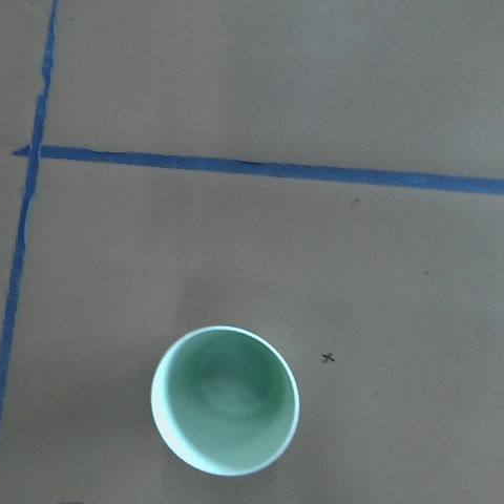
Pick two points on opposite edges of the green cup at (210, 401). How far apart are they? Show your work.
Actual size ~ 7.9 cm
Endpoints: (150, 401), (299, 401)
Apparent size = 299 - 150 = 149 px
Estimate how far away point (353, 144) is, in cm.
33.2
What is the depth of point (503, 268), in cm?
30.6
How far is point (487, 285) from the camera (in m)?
0.307
